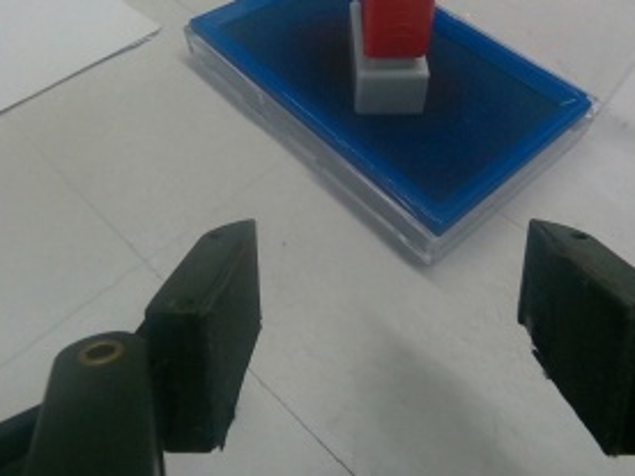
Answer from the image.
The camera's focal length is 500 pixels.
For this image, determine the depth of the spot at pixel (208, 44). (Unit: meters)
0.193 meters.
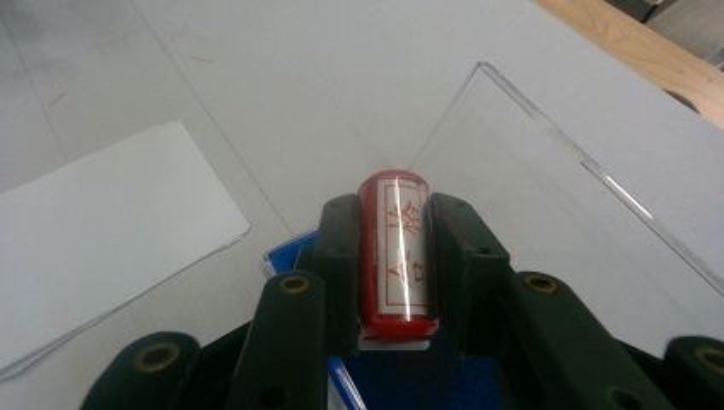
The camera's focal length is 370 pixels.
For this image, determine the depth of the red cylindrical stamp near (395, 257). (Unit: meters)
0.086 meters.
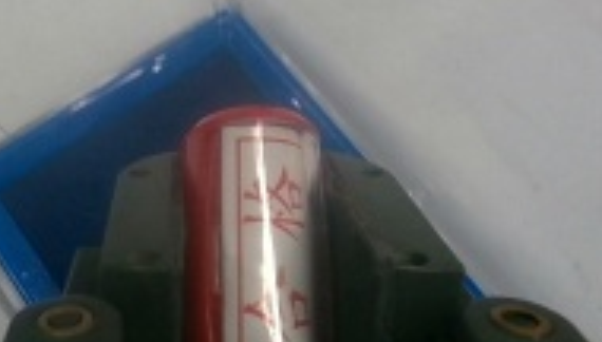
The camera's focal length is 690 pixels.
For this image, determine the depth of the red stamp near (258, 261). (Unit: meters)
0.087 meters.
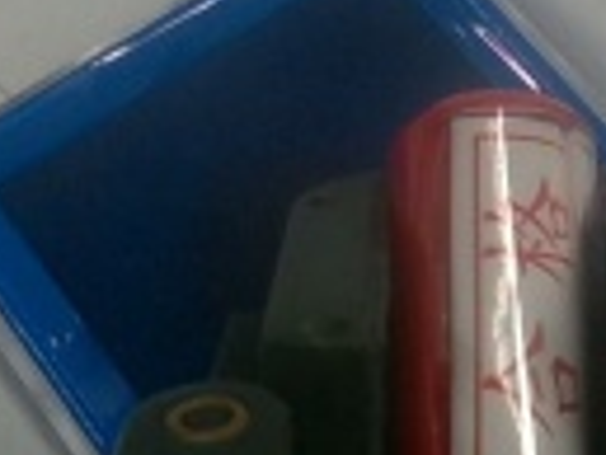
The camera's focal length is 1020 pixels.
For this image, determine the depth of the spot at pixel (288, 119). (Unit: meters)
0.146 meters.
